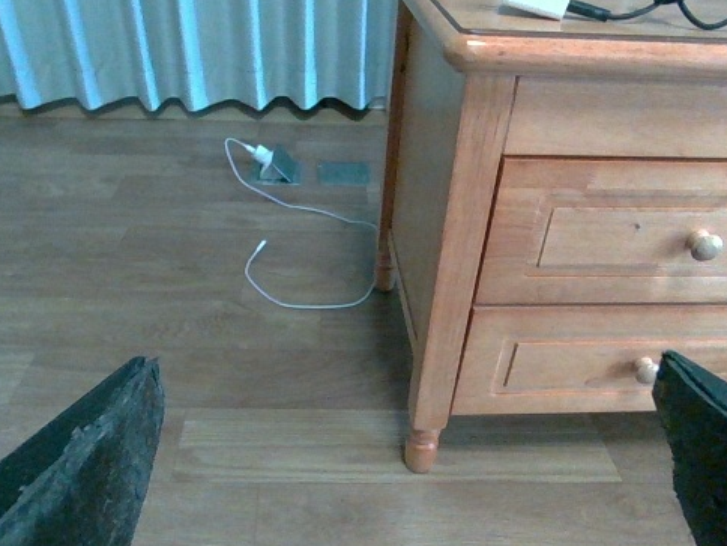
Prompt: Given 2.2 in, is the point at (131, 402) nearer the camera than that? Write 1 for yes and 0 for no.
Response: 0

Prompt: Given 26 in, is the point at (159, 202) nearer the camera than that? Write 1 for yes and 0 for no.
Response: 0

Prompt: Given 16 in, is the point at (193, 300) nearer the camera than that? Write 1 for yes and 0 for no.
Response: 0

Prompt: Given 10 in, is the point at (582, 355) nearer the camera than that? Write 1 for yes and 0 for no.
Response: 0

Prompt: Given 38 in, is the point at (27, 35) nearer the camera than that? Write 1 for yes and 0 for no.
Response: 0

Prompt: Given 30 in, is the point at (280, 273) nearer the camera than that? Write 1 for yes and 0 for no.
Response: 0

